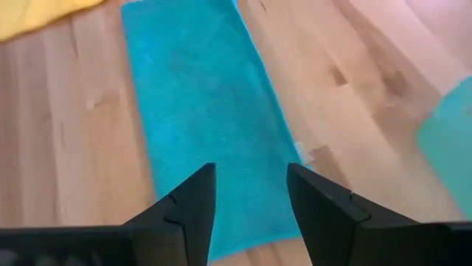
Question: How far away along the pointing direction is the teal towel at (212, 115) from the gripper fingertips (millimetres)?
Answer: 135 mm forward.

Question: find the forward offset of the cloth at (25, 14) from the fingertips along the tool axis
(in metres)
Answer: Approximately 0.286 m.

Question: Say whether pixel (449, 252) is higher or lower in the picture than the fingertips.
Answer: In the picture, pixel (449, 252) appears lower than the fingertips.

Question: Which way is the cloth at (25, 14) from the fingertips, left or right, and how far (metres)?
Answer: Best guess: 0.314 m left.

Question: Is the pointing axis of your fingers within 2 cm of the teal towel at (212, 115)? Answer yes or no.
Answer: No.

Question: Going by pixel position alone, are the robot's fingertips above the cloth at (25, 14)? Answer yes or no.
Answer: No.

